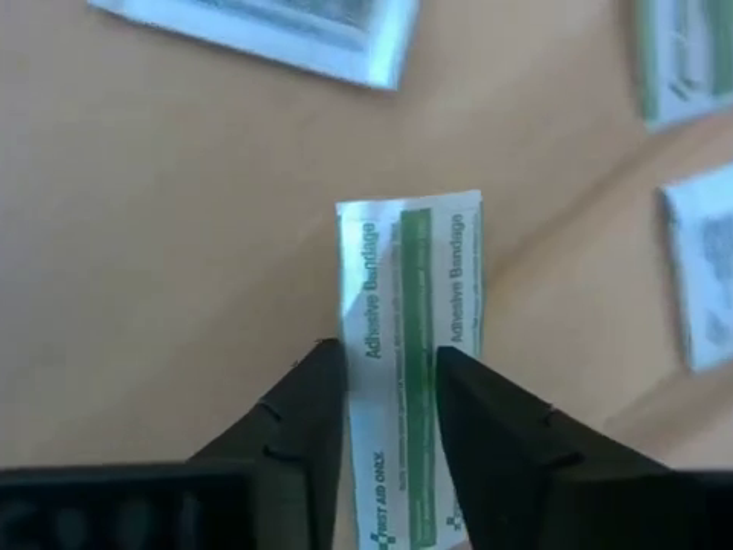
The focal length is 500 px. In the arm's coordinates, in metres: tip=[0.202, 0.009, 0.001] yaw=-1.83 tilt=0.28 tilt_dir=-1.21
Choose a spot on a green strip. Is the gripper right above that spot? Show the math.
Green strip: pixel (416, 220)
Going straight down, the gripper lands at: (395, 364)
Error right in the picture ≈ 0.004 m
Error up in the picture ≈ 0.031 m
Picture right, in the arm's axes = (cos(yaw), sin(yaw)) = (cos(-1.83), sin(-1.83)) = (-0.256, -0.967)
Picture up, in the arm's axes = (-sin(yaw), cos(yaw)) = (0.967, -0.256)
Move = error right × picture right + error up × picture up = 0.004 × (-0.256, -0.967) + 0.031 × (0.967, -0.256) = (0.029, -0.012) m
Target = tip + move = (0.202, 0.009) + (0.029, -0.012) = (0.231, -0.003) m
Length of the move = √(0.029² + (-0.012)²) = 0.031 m
Lined up (within 0.02 m)? 0.031 ≥ 0.02, so no
